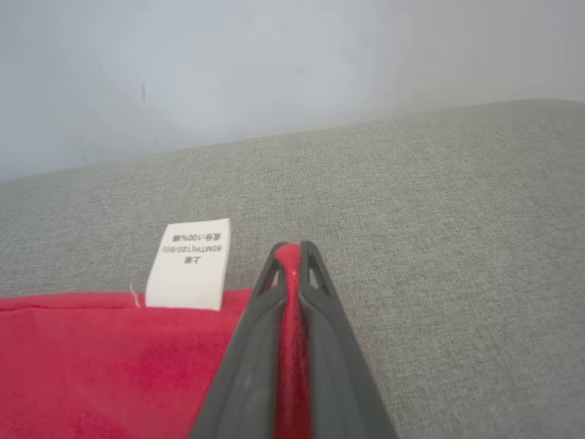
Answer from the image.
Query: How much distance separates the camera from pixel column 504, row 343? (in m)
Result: About 0.113 m.
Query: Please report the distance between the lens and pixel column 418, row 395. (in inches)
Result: Depth: 4.1 in.
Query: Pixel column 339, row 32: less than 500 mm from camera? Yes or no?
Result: yes
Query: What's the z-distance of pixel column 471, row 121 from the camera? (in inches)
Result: Roughly 9.3 in from the viewpoint.
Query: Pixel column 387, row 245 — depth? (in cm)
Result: It's roughly 15.5 cm from the lens.
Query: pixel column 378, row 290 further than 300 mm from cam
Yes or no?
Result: no
